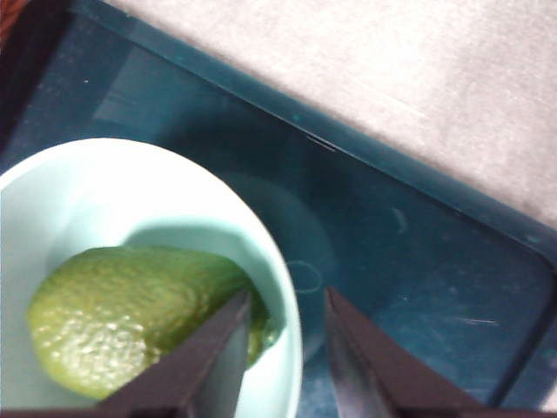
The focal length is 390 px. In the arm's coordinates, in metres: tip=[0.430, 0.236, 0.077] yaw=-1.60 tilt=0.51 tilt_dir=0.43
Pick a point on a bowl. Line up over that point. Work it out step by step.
Bowl: at (82, 195)
Where the gripper would land: (288, 302)
Error right in the picture ≈ -0.070 m
Error up in the picture ≈ 0.034 m
Picture right, in the arm's axes = (cos(yaw), sin(yaw)) = (cos(-1.60), sin(-1.60)) = (-0.029, -1.000)
Picture up, in the arm's axes = (-sin(yaw), cos(yaw)) = (1.000, -0.029)
Move = error right * picture right + error up * picture up = -0.070 * (-0.029, -1.000) + 0.034 * (1.000, -0.029) = (0.036, 0.069) m
Target = tip + move = (0.430, 0.236) + (0.036, 0.069) = (0.466, 0.305) m
Distance to move = sqrt(0.036^2 + 0.069^2) = 0.078 m
Lined up before moving (within 0.02 m)? 0.078 >= 0.02, so no
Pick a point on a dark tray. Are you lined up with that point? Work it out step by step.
Dark tray: at (447, 267)
Where the gripper would land: (288, 302)
Error right in the picture ≈ 0.052 m
Error up in the picture ≈ 0.011 m
Picture right, in the arm's axes = (cos(yaw), sin(yaw)) = (cos(-1.60), sin(-1.60)) = (-0.029, -1.000)
Picture up, in the arm's axes = (-sin(yaw), cos(yaw)) = (1.000, -0.029)
Move = error right * picture right + error up * picture up = 0.052 * (-0.029, -1.000) + 0.011 * (1.000, -0.029) = (0.009, -0.052) m
Target = tip + move = (0.430, 0.236) + (0.009, -0.052) = (0.439, 0.184) m
Distance to move = sqrt(0.009^2 + (-0.052)^2) = 0.053 m
Lined up (within 0.02 m)? 0.053 >= 0.02, so no
